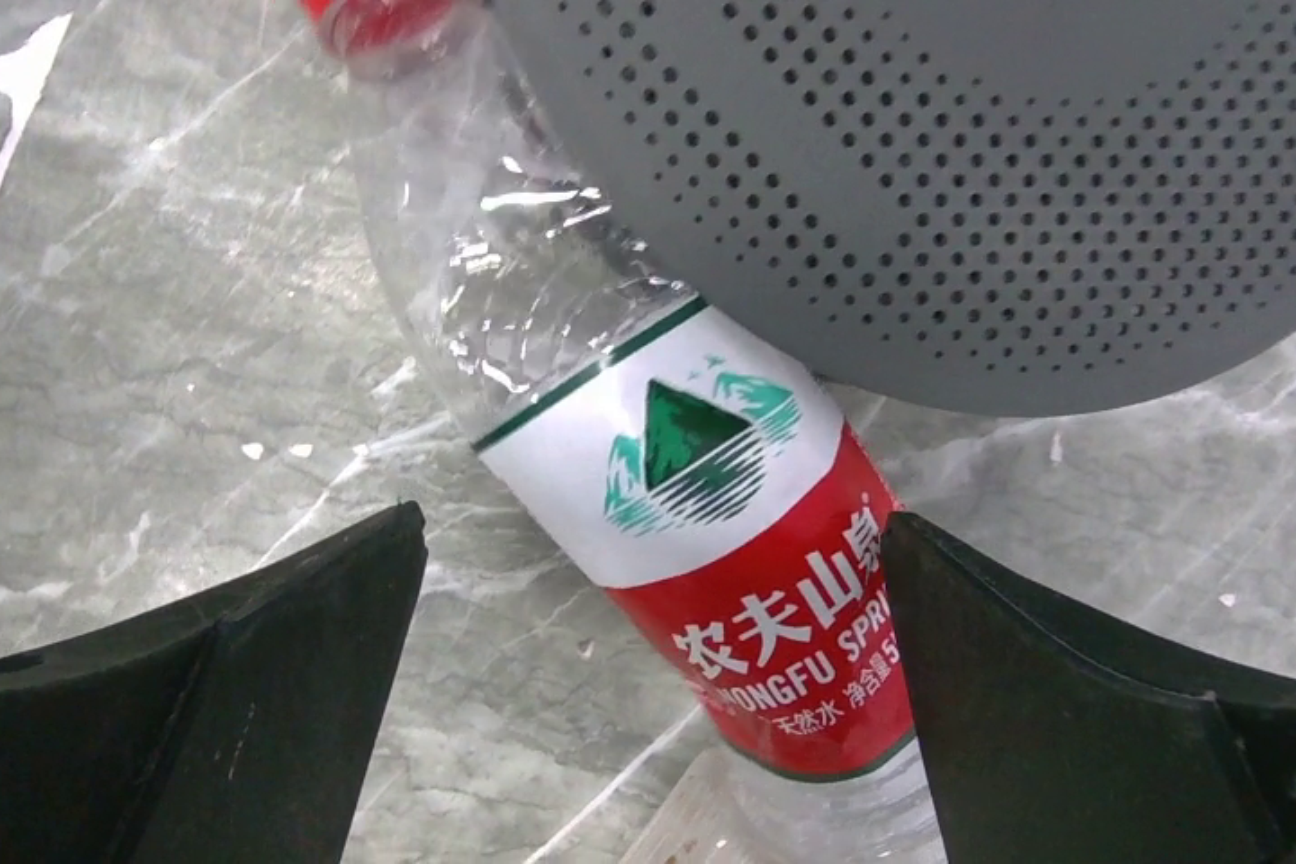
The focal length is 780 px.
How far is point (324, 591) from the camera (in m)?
0.110
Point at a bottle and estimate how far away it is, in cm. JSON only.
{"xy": [666, 440], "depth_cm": 13.5}
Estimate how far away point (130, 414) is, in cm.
17.6
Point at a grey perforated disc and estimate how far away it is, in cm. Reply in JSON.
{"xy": [1021, 202], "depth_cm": 13.5}
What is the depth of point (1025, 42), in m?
0.131
